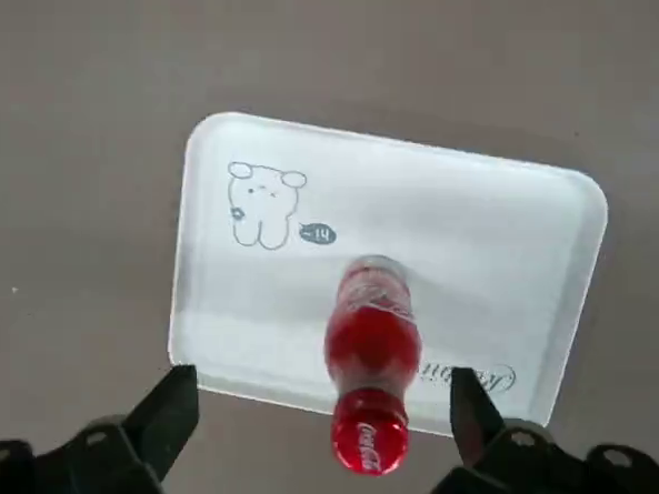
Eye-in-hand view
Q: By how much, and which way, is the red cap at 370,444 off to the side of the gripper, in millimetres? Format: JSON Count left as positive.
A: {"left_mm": -16}
